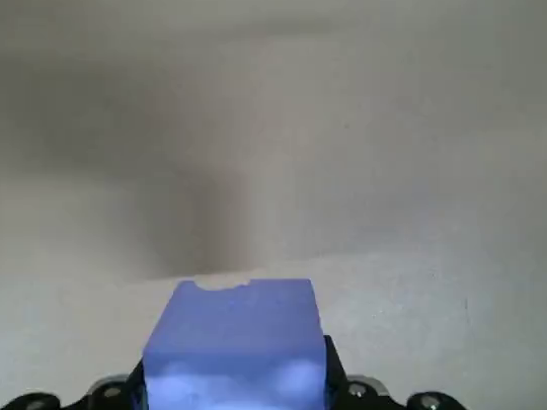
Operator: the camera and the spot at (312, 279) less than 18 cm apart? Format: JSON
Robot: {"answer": false}
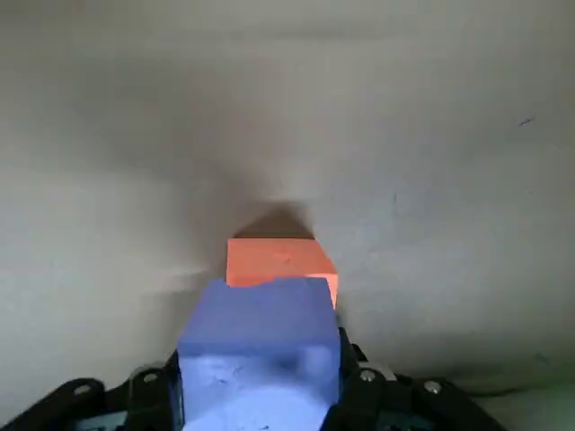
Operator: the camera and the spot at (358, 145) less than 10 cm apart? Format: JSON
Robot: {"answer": false}
